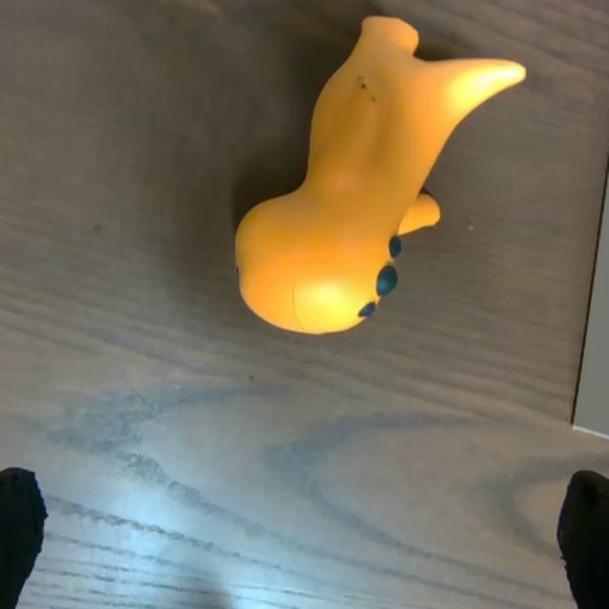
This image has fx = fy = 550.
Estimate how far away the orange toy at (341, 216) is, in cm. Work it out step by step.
True size ≈ 12.8 cm
Opposite edges: (275, 326), (435, 63)
Size in the image = sqrt((435 - 275)^2 + (326 - 63)^2) = 308 px
Distance = focal length * true size / size in the image = 550 * 12.8 / 308 = 22.9 cm
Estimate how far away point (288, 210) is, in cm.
22.3
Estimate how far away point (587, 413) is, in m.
0.28
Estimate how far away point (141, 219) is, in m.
0.27
